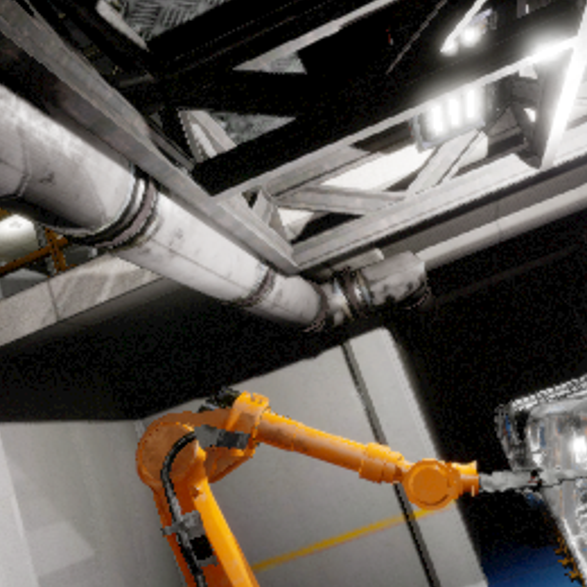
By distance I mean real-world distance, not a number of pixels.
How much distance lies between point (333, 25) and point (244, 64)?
488 mm

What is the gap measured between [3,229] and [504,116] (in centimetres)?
882

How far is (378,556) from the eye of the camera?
28.3 feet

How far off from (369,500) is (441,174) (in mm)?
4730

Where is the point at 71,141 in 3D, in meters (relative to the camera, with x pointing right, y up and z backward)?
(-0.82, 0.56, -2.67)

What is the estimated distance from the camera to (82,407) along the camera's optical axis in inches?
333

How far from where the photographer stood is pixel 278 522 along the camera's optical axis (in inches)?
353

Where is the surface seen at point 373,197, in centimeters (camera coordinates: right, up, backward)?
(62, 73, -556)

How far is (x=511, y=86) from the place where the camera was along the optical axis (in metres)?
5.20

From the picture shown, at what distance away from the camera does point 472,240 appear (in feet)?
28.9

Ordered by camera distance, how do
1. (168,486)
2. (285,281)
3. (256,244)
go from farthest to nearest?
(285,281), (256,244), (168,486)

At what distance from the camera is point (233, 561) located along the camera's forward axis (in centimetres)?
337

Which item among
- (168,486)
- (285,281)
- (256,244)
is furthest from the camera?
(285,281)

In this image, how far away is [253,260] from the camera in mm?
4890

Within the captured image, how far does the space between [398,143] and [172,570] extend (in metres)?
6.20

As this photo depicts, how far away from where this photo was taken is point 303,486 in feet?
29.4

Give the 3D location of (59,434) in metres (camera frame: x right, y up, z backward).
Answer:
(-2.52, -1.53, -7.78)

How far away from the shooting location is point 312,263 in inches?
219

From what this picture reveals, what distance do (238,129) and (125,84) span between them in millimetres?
1738

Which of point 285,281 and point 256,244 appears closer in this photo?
point 256,244

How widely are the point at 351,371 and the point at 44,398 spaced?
364 centimetres

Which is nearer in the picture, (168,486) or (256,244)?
(168,486)
